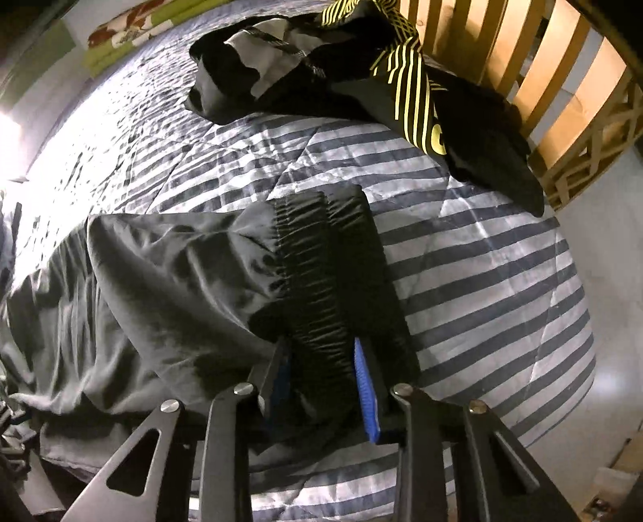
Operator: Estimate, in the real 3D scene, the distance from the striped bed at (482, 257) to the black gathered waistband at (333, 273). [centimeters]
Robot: Roughly 10.0 cm in a straight line.
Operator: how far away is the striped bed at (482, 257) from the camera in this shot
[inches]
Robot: Maybe 5.4 in.
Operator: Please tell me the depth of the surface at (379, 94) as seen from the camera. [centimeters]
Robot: Looks like 14.5 cm.
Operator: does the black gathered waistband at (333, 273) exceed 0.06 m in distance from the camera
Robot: yes
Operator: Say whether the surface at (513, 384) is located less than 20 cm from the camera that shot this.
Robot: yes
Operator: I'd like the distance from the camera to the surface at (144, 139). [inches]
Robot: The depth is 8.0 in.
